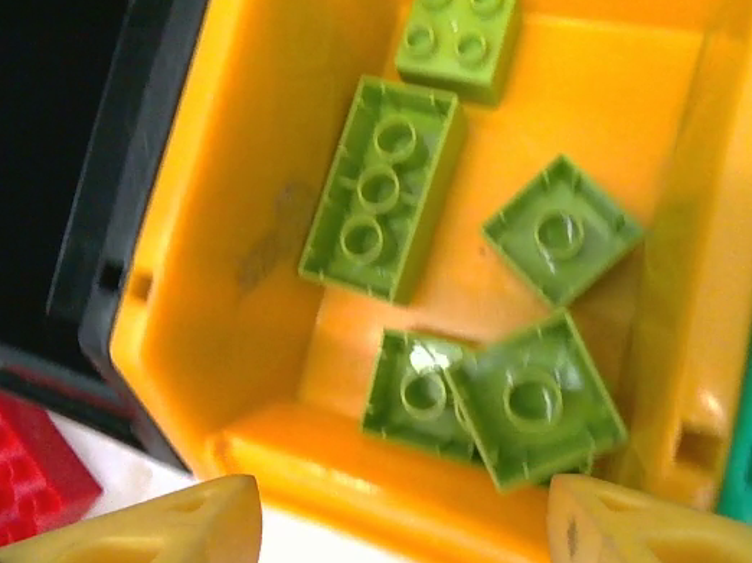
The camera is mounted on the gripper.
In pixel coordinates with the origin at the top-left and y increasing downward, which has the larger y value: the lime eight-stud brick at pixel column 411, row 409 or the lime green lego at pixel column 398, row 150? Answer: the lime eight-stud brick
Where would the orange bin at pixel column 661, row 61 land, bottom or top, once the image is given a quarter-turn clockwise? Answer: bottom
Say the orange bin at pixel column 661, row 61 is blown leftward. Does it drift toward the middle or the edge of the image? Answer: the middle
